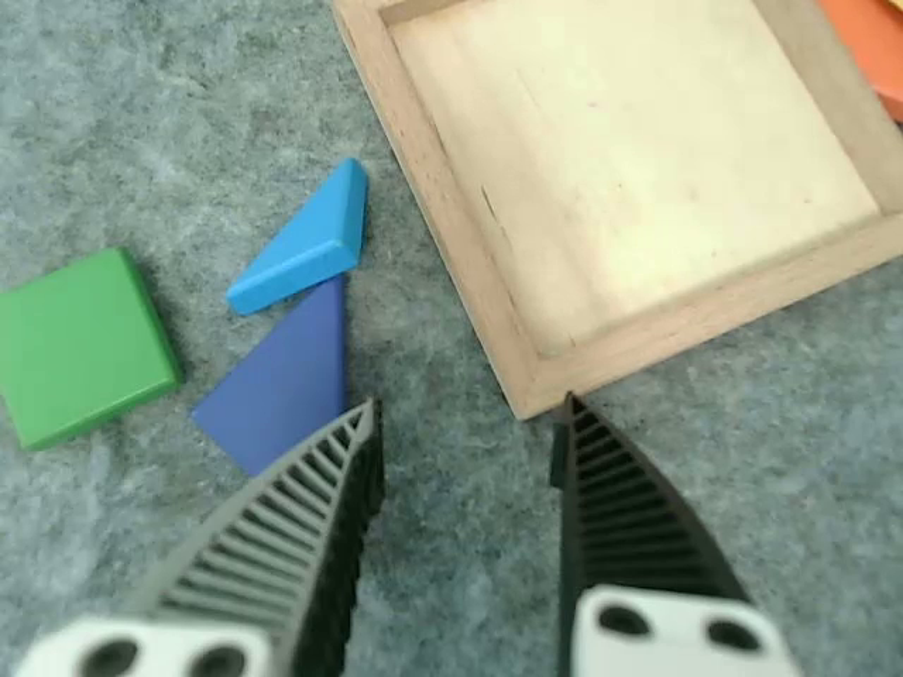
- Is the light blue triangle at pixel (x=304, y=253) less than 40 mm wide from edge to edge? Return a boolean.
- true
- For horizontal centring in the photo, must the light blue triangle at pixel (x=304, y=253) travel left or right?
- right
